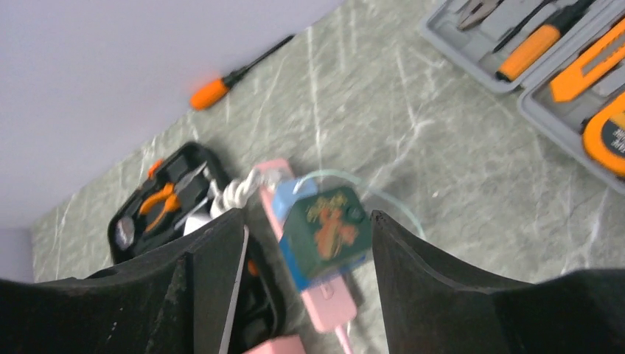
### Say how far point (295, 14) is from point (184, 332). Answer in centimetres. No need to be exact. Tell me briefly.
approx 41 centimeters

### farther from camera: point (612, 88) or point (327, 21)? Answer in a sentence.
That would be point (327, 21).

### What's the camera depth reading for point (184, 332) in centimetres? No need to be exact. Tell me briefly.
8 centimeters from the camera.

